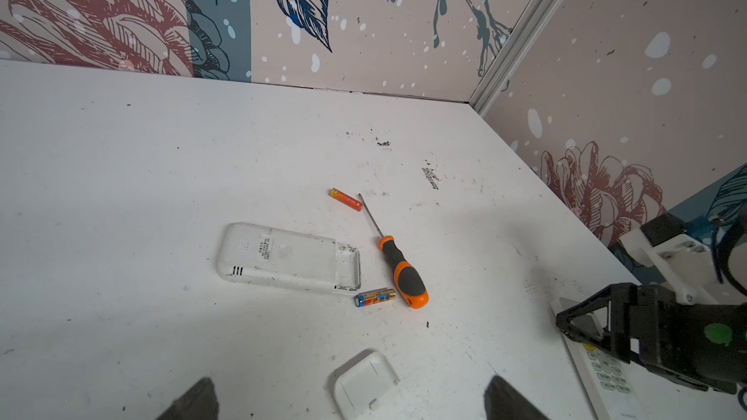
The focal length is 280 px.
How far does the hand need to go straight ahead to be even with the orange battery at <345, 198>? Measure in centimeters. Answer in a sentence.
Measured along the approach axis, the fingertips are short of the orange battery at <345, 198> by 26.1 centimeters.

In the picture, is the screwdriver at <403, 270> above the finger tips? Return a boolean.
True.

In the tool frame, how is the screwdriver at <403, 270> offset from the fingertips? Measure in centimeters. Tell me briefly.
Go 5.9 centimeters right, 7.6 centimeters down and 17.7 centimeters forward.

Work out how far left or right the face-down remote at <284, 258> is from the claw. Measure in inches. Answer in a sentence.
The side-to-side move that centers the gripper on the face-down remote at <284, 258> is 2.2 inches left.

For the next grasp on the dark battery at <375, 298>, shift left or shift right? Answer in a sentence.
The side of the gripper that the dark battery at <375, 298> is on is the right.

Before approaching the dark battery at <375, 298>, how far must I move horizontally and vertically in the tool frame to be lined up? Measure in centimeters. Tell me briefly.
It's 2.8 centimeters right and 9.0 centimeters down.

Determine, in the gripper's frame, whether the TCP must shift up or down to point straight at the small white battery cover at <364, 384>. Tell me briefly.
Move the gripper down.

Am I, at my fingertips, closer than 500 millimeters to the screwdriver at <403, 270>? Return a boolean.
true

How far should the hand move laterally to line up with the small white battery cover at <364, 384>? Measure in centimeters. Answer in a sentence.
Measured sideways from the fingers, the position of the small white battery cover at <364, 384> is 1.5 centimeters right.

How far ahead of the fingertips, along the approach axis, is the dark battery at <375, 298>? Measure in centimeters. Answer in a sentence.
For the fingertips to be even with the dark battery at <375, 298>, the arm must advance 15.3 centimeters.

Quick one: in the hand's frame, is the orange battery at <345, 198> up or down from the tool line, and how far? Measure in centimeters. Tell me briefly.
You'd move 3.4 centimeters down.

